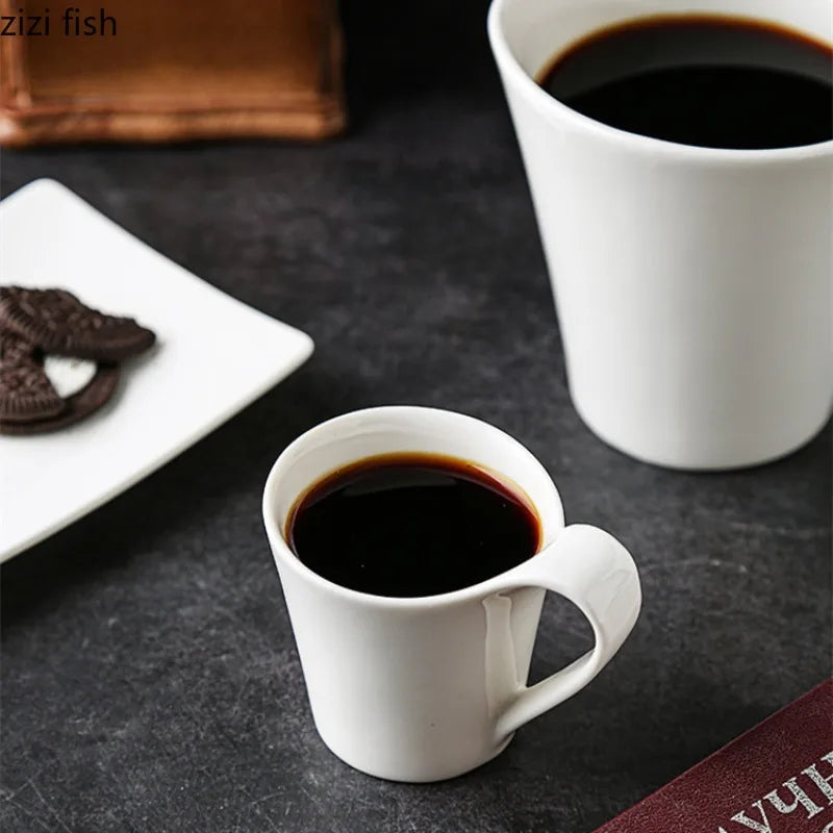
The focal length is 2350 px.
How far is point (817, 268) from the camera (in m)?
0.58
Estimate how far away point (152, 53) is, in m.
0.72
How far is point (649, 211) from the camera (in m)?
0.56
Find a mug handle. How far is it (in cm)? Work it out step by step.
Position in the image: (595, 597)
Endpoints: (503, 738), (607, 534)
Apparent size = sqrt((607 - 503)^2 + (738 - 534)^2) = 229 px
Physical size ≈ 4.8 cm
Depth = focal length * physical size / apparent size = 2350 * 4.8 / 229 = 49.3 cm
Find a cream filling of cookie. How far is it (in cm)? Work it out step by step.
Position in the image: (69, 374)
Endpoints: (44, 371), (93, 376)
Apparent size = sqrt((93 - 44)^2 + (376 - 371)^2) = 49 px
Physical size ≈ 1.3 cm
Depth = focal length * physical size / apparent size = 2350 * 1.3 / 49 = 62.3 cm
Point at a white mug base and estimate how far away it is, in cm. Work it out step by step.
Position in the image: (411, 771)
Endpoints: (338, 758), (507, 746)
Apparent size = sqrt((507 - 338)^2 + (758 - 746)^2) = 169 px
Physical size ≈ 4.0 cm
Depth = focal length * physical size / apparent size = 2350 * 4.0 / 169 = 55.6 cm
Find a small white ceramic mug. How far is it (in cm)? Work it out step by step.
Position in the image: (442, 640)
Endpoints: (392, 409), (476, 765)
Apparent size = sqrt((476 - 392)^2 + (765 - 409)^2) = 366 px
Physical size ≈ 8.1 cm
Depth = focal length * physical size / apparent size = 2350 * 8.1 / 366 = 52.0 cm
